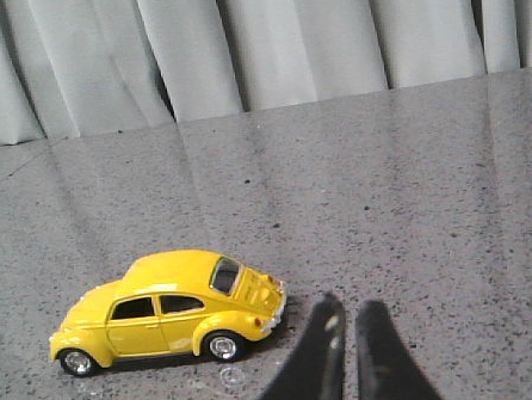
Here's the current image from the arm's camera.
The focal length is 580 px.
**Question:** How wide is the yellow beetle, so I know how far to open the claw, in millimetres?
**Answer:** Roughly 46 millimeters.

**Question:** Please report the distance between the lens and the yellow beetle. [millimetres]
**Answer:** Roughly 258 millimeters.

**Question:** Tell me the actual length of the yellow beetle. [millimetres]
**Answer:** Roughly 103 millimeters.

